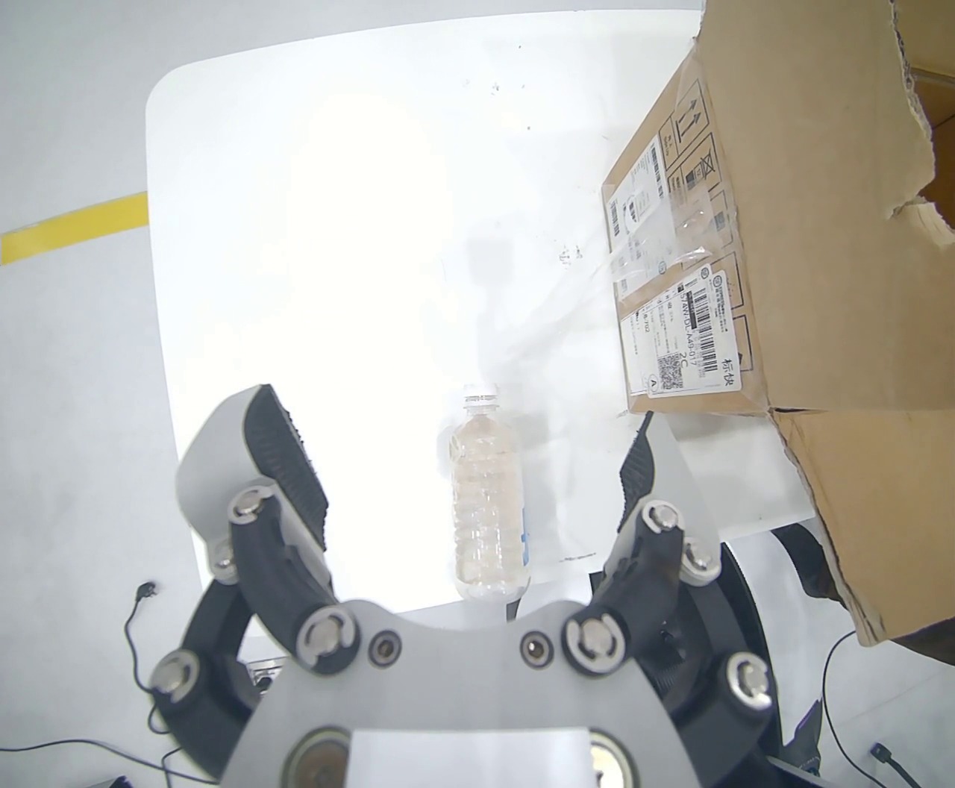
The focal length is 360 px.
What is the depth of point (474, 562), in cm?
28.3
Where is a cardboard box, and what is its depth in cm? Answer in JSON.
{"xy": [797, 124], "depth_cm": 14.4}
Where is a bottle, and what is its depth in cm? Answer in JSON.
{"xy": [492, 570], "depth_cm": 27.8}
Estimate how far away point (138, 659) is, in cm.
88.1
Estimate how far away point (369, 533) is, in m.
0.338
